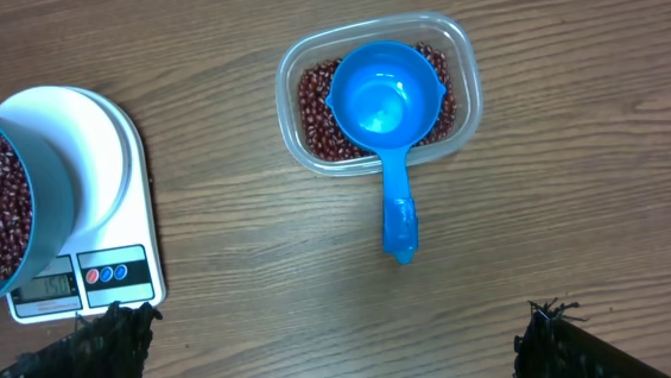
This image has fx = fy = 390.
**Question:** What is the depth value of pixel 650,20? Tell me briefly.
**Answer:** It's roughly 362 mm from the lens.

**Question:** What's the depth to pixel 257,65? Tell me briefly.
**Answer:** Estimated at 384 mm.

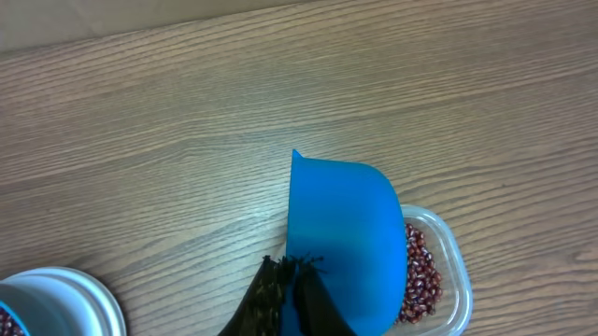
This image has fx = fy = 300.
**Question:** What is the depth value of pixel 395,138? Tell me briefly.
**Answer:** It's roughly 350 mm from the lens.

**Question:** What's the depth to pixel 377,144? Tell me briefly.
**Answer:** Estimated at 348 mm.

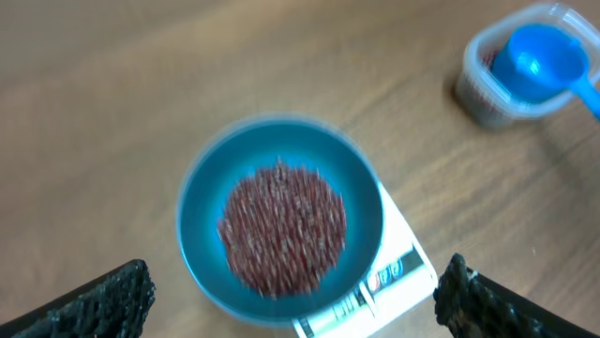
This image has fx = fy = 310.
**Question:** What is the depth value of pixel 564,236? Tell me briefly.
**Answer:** It's roughly 348 mm from the lens.

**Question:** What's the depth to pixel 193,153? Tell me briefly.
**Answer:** Estimated at 370 mm.

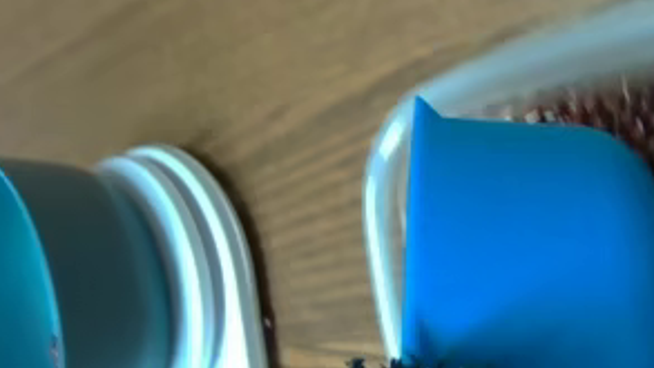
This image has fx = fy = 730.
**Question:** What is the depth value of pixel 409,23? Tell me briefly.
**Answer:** It's roughly 300 mm from the lens.

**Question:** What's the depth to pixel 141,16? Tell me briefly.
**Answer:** Estimated at 455 mm.

